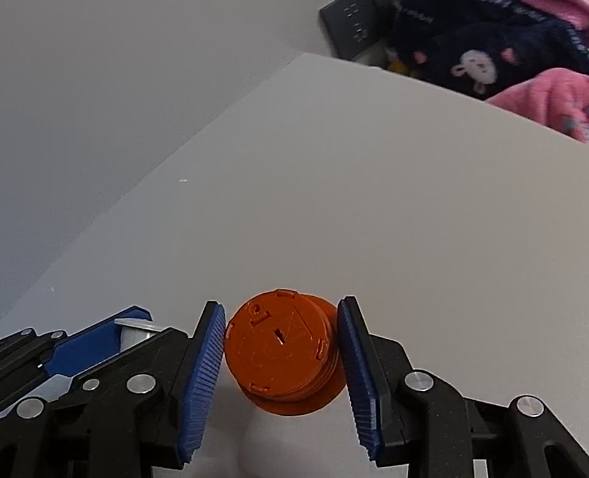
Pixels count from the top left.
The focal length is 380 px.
the grey cup @ 138,331 distance to camera - 160 millimeters
point 482,207 range from camera - 219 millimeters
front-most of point 237,73, point 421,227 - Point 421,227
spatial distance the grey cup @ 138,331 to point 237,73 - 340 millimeters
measured depth of point 403,111 - 300 millimeters
point 447,294 camera depth - 200 millimeters
true distance point 403,111 to point 86,309 - 339 millimeters
dist point 482,207 to point 447,294 - 63 millimeters
